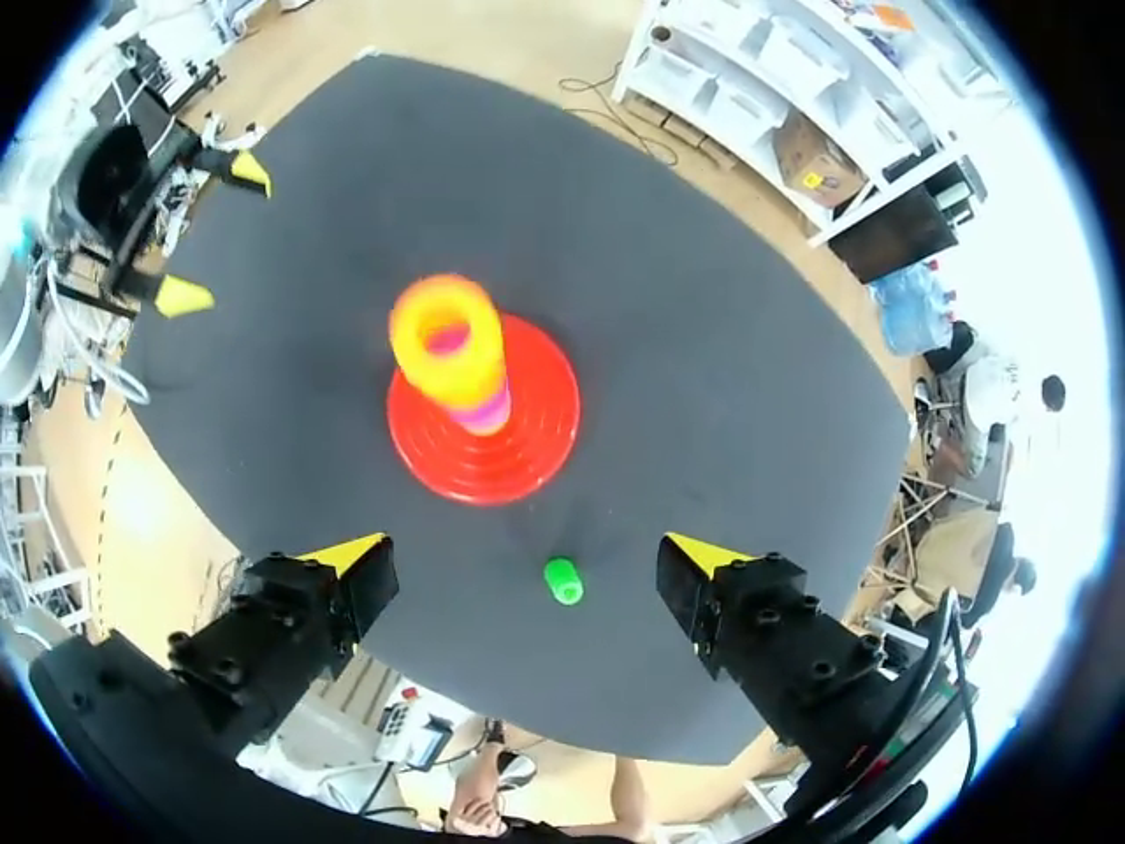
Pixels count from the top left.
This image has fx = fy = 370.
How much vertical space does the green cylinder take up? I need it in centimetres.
approx. 5.4 cm
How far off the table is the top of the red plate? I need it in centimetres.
approx. 2.6 cm
